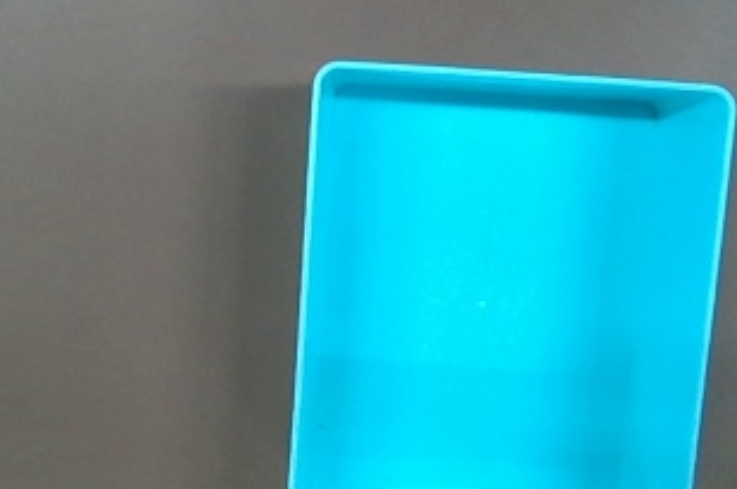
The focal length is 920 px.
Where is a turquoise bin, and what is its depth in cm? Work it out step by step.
Pixel: (514, 229)
Edge pixels: (301, 320), (706, 350)
Apparent size = √((706 − 301)² + (350 − 320)²) = 406 px
Actual size ≈ 26.1 cm
Distance from the camera = focal length × actual size / apparent size = 920 × 26.1 / 406 = 59.1 cm
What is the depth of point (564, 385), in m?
0.640
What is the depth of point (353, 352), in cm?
64.3
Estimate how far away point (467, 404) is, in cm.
64.4
